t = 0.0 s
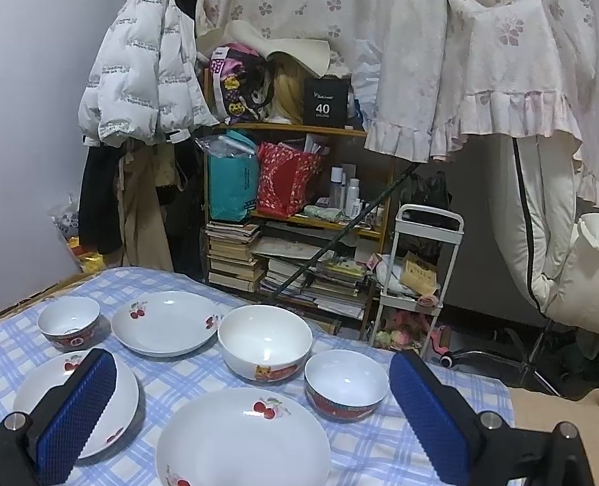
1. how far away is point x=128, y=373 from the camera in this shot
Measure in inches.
That's 14.6 in.
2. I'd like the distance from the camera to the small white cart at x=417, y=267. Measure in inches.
It's about 37.6 in away.
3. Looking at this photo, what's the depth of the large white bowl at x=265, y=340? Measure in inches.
The camera is 19.4 in from the large white bowl at x=265, y=340.
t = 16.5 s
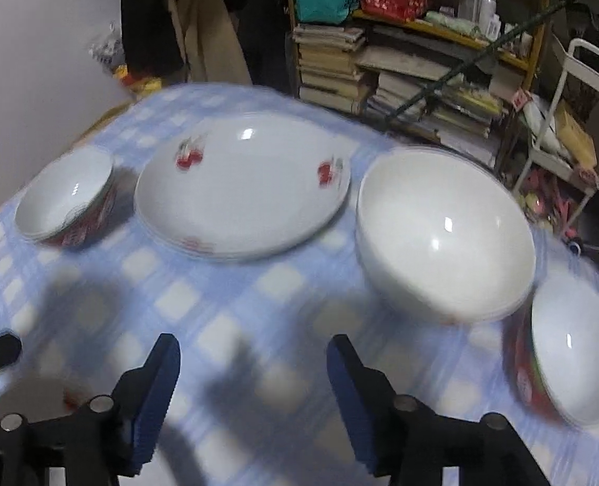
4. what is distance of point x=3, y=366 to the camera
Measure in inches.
Its depth is about 4.1 in.
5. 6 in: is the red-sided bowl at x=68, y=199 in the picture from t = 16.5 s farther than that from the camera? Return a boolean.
true
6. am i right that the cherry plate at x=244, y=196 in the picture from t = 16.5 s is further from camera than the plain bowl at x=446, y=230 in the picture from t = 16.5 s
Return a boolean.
true
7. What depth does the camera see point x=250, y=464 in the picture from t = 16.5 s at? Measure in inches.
Depth: 6.3 in.
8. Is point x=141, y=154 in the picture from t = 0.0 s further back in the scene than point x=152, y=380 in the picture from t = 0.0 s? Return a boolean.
true
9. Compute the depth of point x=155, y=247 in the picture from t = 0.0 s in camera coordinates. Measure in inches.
Approximately 48.8 in.
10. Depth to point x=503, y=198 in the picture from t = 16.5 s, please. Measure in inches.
About 8.5 in from the camera.
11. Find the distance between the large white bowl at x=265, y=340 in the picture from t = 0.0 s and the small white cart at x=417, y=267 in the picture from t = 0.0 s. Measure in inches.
About 24.8 in apart.
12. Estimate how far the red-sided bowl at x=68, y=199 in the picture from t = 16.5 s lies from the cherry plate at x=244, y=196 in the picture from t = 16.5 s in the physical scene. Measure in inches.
It's about 7.5 in.
